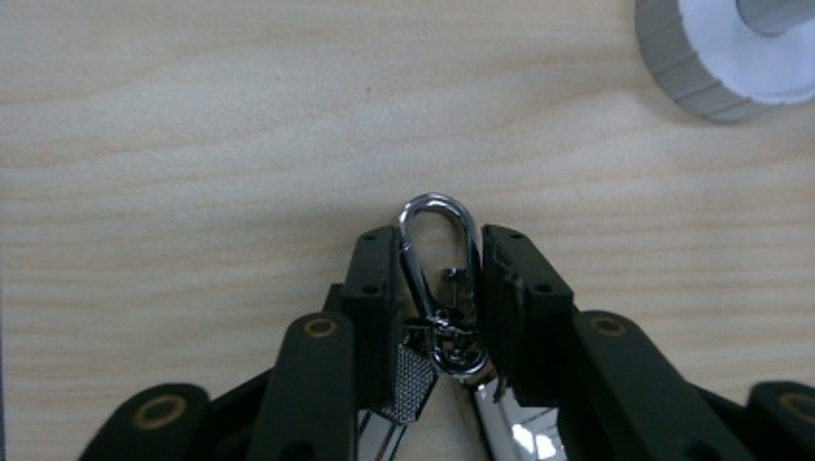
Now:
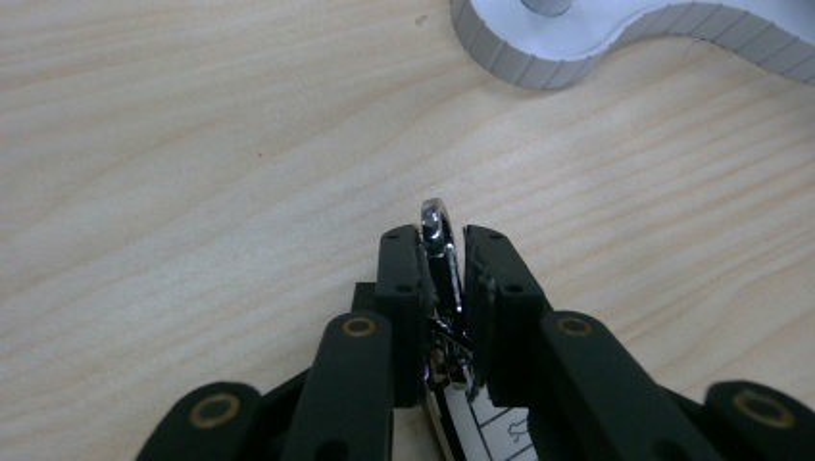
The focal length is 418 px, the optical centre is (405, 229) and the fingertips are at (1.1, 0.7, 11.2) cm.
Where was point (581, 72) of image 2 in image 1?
[760, 114]
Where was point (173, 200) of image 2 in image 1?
[264, 110]
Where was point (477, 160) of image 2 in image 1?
[597, 174]
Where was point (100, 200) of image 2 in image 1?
[188, 85]
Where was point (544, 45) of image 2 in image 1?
[738, 71]
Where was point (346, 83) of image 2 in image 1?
[489, 36]
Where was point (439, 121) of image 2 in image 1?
[574, 117]
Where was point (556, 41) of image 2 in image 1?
[754, 70]
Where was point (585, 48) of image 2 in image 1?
[782, 90]
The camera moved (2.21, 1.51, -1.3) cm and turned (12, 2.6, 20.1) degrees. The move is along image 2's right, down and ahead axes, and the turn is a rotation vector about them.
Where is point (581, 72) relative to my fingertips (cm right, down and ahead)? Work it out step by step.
In image 1: (760, 114)
Lens distortion: small
Without the rotation = (760, 114) rotated by (-12, -2.6, -20.1) degrees = (669, 105)
Shift in x = 669 - 581 = 88 px
Pixels from centre = 669 - 405 = 264 px
Depth = (focal length * move right - pixels from centre * move ahead) / shift = (418 * 2.21 - 264 * (-1.3)) / 88 = (923.78 - (-343.2)) / 88 = 1266.98 / 88 = 14.4 cm
Right of the camera = (x - centre x) * depth / focal length = (581 - 405) * 14.4 / 418 = 6.1 cm
Down from the camera = (y - centre y) * depth / focal length = (72 - 229) * 14.4 / 418 = -5.4 cm
From the fingertips = (right, down, depth) - fingertips = (6.1, -5.4, 14.4) - (1.1, 0.7, 11.2) = (5.0, -6.1, 3.2) cm
Would the fingertips close on that exact spot? no
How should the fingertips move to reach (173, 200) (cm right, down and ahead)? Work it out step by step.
In image 1: (264, 110)
Lens distortion: small
Without the rotation = (264, 110) rotated by (-12, -2.6, -20.1) degrees = (229, 255)
Shift in x = 229 - 173 = 56 px
Pixels from centre = 229 - 405 = -176 px
Depth = (focal length * move right - pixels from centre * move ahead) / shift = (418 * 2.21 - (-176) * (-1.3)) / 56 = (923.78 - 228.8) / 56 = 694.98 / 56 = 12.4 cm
Right of the camera = (x - centre x) * depth / focal length = (173 - 405) * 12.4 / 418 = -6.9 cm
Down from the camera = (y - centre y) * depth / focal length = (200 - 229) * 12.4 / 418 = -0.9 cm
From the fingertips = (right, down, depth) - fingertips = (-6.9, -0.9, 12.4) - (1.1, 0.7, 11.2) = (-8.0, -1.6, 1.2) cm
Would the fingertips close on that exact spot? no
